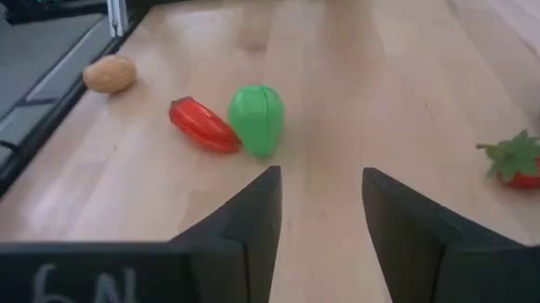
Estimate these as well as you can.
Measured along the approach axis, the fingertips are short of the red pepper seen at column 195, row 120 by 6.7 inches.
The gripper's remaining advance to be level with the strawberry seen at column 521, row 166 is 3.2 inches.
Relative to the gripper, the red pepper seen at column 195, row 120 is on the left.
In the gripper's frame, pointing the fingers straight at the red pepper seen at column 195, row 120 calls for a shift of 4.1 inches left and 1.2 inches down.
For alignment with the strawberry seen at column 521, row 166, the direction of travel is right.
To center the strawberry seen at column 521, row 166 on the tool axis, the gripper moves 5.4 inches right and 1.3 inches down.
